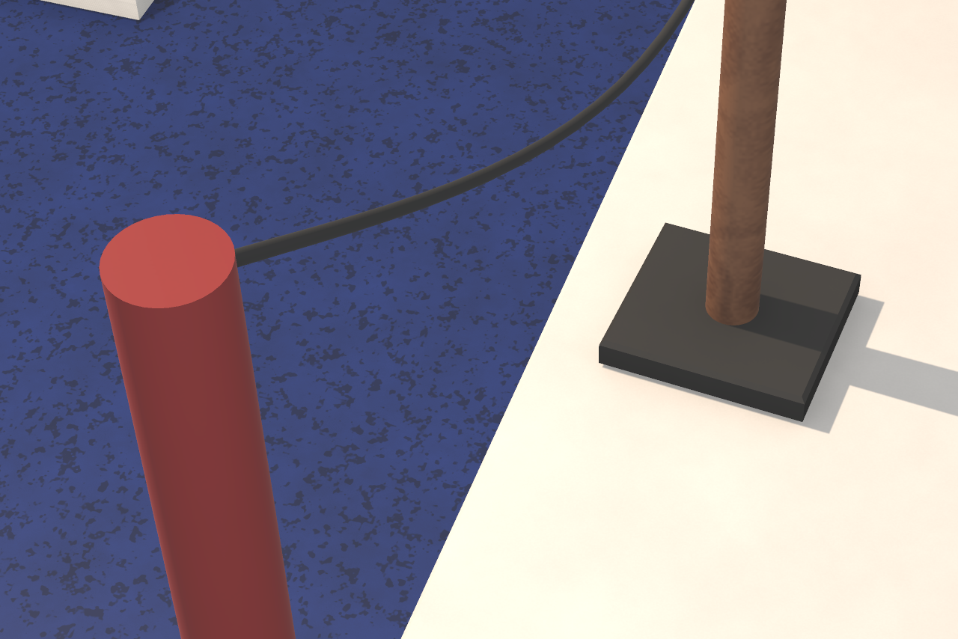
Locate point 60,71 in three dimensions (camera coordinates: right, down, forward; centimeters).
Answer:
(-41.9, -24.8, 211.9)

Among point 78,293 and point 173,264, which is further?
point 78,293

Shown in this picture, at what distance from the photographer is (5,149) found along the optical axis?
6.685 feet

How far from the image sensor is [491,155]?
6.593 feet

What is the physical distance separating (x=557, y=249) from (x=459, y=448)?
25.1 centimetres

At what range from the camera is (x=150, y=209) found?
1971 millimetres

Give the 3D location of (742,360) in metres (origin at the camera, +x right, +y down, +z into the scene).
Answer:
(0.110, 0.017, 0.889)

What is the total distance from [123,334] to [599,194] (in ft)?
5.20

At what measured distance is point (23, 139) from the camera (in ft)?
6.72

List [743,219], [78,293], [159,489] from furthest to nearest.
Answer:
[78,293] → [743,219] → [159,489]

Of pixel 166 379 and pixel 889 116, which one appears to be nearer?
pixel 166 379

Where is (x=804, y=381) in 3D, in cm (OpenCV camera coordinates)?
(13.5, 2.6, 88.0)

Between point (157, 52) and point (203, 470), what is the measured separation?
1763mm

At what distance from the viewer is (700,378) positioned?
889 mm

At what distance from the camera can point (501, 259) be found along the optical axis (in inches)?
75.19

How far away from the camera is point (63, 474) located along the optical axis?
174.7cm

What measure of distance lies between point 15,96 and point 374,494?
2.097 feet

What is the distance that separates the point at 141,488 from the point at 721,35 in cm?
82.6

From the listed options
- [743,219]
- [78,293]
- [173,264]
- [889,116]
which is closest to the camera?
[173,264]

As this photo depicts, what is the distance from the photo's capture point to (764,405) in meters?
0.88

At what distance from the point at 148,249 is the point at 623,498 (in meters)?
0.48

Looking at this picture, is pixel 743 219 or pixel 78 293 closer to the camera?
pixel 743 219

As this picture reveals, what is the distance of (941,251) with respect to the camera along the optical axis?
0.95m
